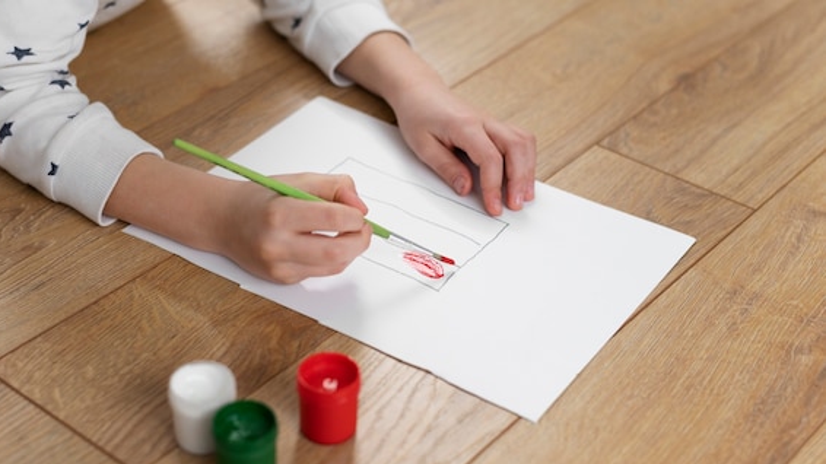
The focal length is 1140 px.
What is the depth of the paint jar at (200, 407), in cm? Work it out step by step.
Opposite edges: (202, 360), (202, 455)
True size ≈ 6.8 cm
Size in pixels = 455 − 360 = 95 px
Distance = focal length × true size ÷ size in pixels = 1140 × 6.8 ÷ 95 = 81.6 cm
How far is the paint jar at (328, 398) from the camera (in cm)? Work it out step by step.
Opposite edges: (328, 351), (328, 445)
True size ≈ 6.9 cm
Size in pixels = 445 − 351 = 94 px
Distance = focal length × true size ÷ size in pixels = 1140 × 6.9 ÷ 94 = 83.7 cm
